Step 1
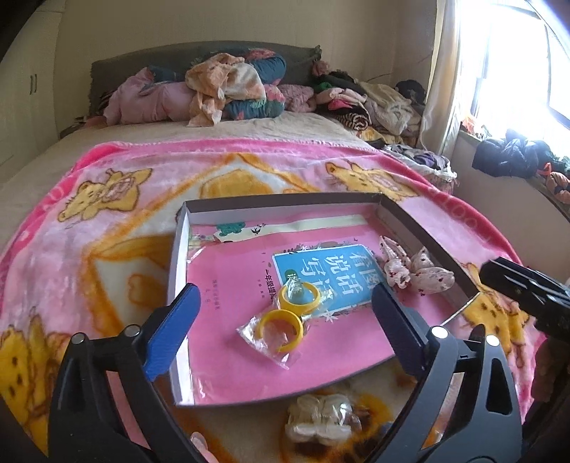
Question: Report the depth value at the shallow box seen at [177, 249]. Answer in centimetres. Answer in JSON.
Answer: {"value_cm": 19}

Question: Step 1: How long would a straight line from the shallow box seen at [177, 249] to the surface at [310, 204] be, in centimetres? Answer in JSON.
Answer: {"value_cm": 19}

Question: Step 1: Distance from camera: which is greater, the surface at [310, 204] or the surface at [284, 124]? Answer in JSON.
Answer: {"value": "surface at [284, 124]"}

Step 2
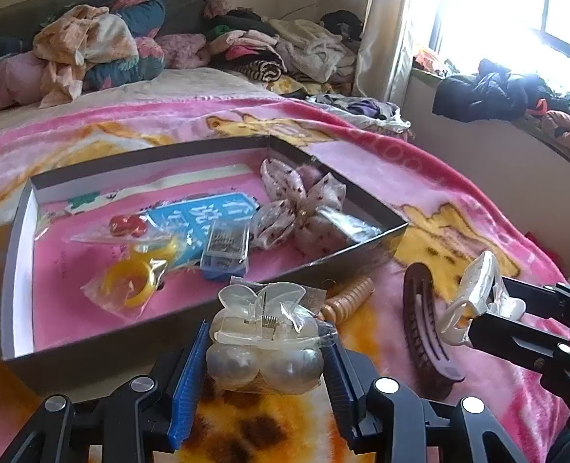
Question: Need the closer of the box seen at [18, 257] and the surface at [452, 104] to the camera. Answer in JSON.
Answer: {"value": "box seen at [18, 257]"}

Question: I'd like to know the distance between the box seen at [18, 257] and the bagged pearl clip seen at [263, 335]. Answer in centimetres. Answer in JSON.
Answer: {"value_cm": 20}

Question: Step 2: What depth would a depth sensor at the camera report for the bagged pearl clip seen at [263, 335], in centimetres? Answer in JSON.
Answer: {"value_cm": 10}

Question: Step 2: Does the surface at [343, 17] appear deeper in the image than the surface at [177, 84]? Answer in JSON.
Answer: {"value": true}

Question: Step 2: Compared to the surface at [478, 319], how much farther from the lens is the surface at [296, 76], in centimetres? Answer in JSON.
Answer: {"value_cm": 146}

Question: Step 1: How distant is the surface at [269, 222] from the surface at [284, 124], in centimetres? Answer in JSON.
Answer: {"value_cm": 81}

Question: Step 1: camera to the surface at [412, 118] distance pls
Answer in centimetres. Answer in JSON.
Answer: {"value_cm": 138}

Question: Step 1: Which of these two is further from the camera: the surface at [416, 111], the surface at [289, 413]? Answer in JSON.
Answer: {"value": "surface at [416, 111]"}

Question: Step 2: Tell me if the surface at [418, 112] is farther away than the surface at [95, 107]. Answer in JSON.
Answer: {"value": true}

